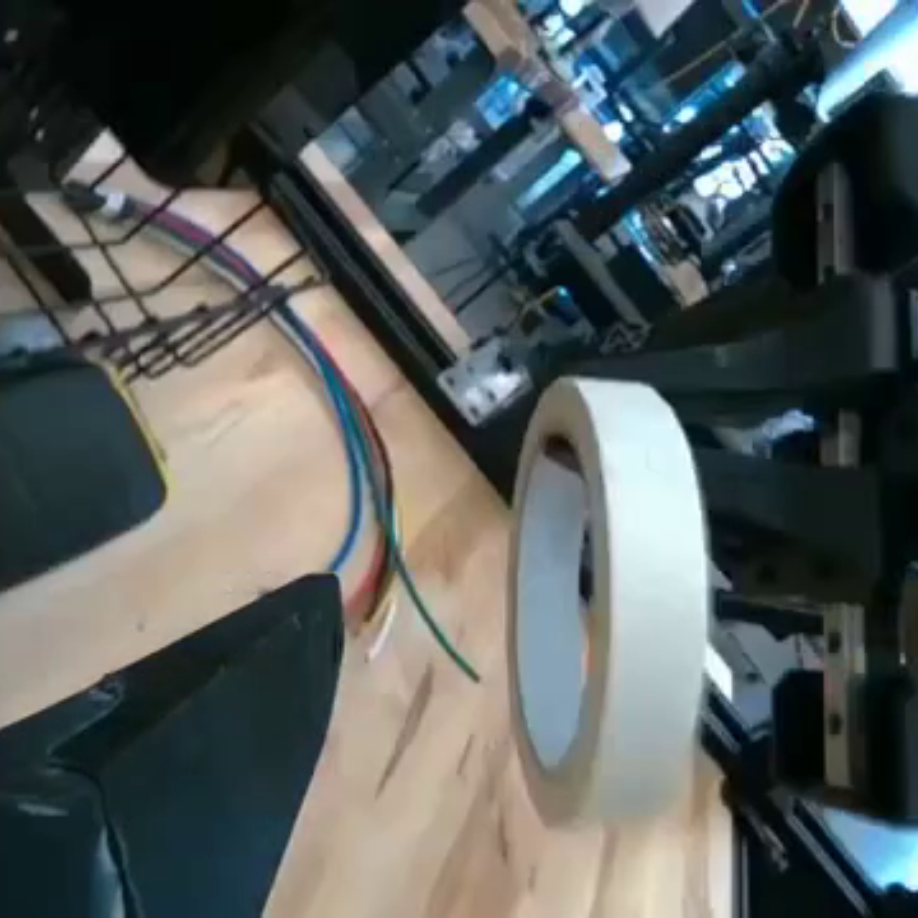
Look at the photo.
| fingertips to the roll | 37mm |
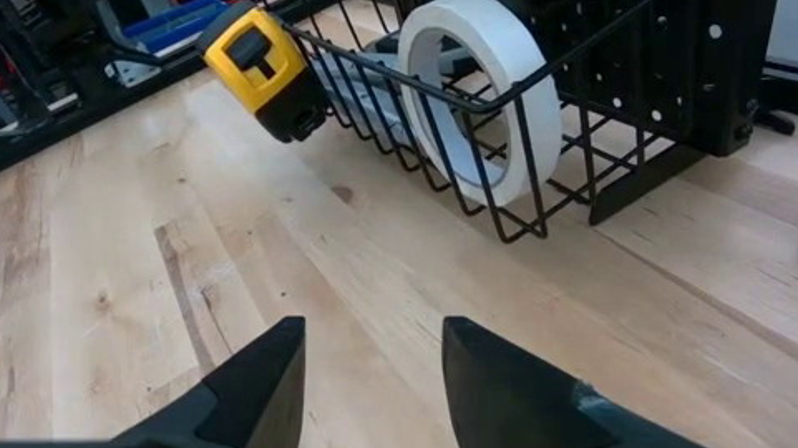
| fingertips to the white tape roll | 147mm |
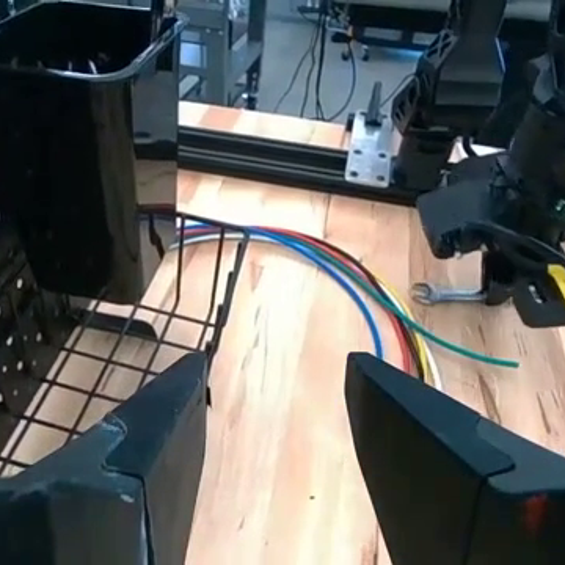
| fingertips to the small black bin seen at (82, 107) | 148mm |
